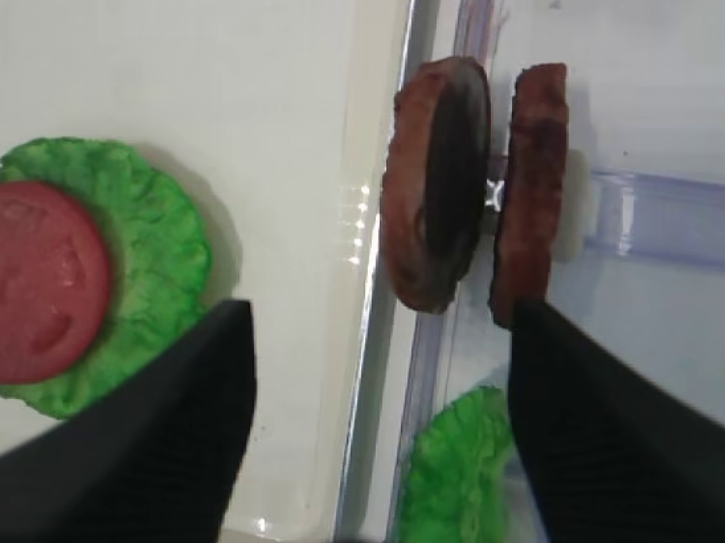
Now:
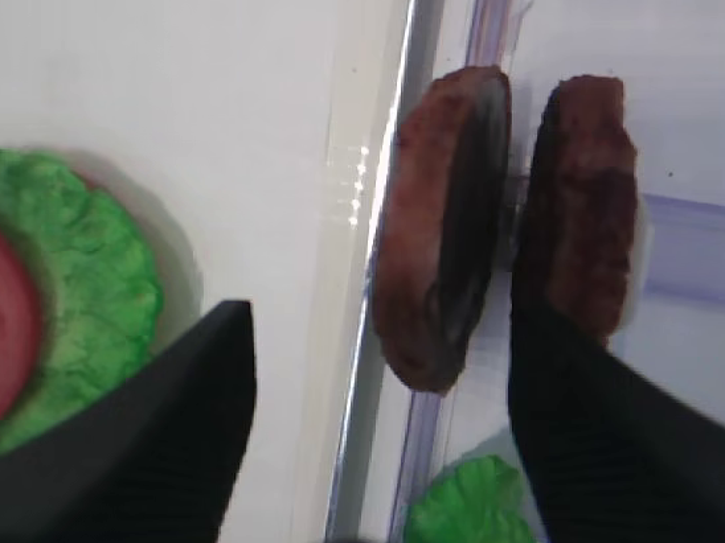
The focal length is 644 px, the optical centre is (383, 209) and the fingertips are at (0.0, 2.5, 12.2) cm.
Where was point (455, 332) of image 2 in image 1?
[447, 269]
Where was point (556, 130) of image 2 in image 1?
[515, 101]
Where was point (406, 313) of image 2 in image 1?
[401, 232]
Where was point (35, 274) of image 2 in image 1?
[108, 240]
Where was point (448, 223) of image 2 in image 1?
[431, 166]
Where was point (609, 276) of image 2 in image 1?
[547, 196]
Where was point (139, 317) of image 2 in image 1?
[192, 273]
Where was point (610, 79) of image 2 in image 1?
[556, 64]
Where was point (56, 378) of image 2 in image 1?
[124, 326]
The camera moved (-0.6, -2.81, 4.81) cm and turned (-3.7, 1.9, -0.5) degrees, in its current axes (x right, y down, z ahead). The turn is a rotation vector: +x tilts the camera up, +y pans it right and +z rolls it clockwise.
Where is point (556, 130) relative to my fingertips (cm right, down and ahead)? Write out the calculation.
Same point in image 1: (515, 101)
Lens distortion: small
With the camera's turn undone = (515, 101) rotated by (3.7, -1.9, 0.5) degrees = (496, 60)
Parallax in y = 60 − 130 = -70 px
Pixels from centre = 60 − 209 = -149 px
Depth = (focal length × move down − pixels from centre × move ahead) / parallax = (644 × (-2.81) − (-149) × 4.81) / (-70) = (-1809.64 − (-716.69)) / (-70) = -1092.95 / (-70) = 15.6 cm
Right of the camera = (x − centre x) × depth / focal length = (556 − 383) × 15.6 / 644 = 4.2 cm
Down from the camera = (y − centre y) × depth / focal length = (130 − 209) × 15.6 / 644 = -1.9 cm
From the fingertips = (right, down, depth) − fingertips = (4.2, -1.9, 15.6) − (0.0, 2.5, 12.2) = (4.2, -4.4, 3.4) cm
Between the fingers? no
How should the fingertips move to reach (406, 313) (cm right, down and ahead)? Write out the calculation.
Same point in image 1: (401, 232)
Lens distortion: small
With the camera's turn undone = (401, 232) rotated by (3.7, -1.9, 0.5) degrees = (380, 190)
Parallax in y = 190 − 313 = -123 px
Pixels from centre = 190 − 209 = -19 px
Depth = (focal length × move down − pixels from centre × move ahead) / parallax = (644 × (-2.81) − (-19) × 4.81) / (-123) = (-1809.64 − (-91.39)) / (-123) = -1718.25 / (-123) = 14.0 cm
Right of the camera = (x − centre x) × depth / focal length = (406 − 383) × 14.0 / 644 = 0.5 cm
Down from the camera = (y − centre y) × depth / focal length = (313 − 209) × 14.0 / 644 = 2.3 cm
From the fingertips = (right, down, depth) − fingertips = (0.5, 2.3, 14.0) − (0.0, 2.5, 12.2) = (0.5, -0.2, 1.8) cm
Between the fingers? no
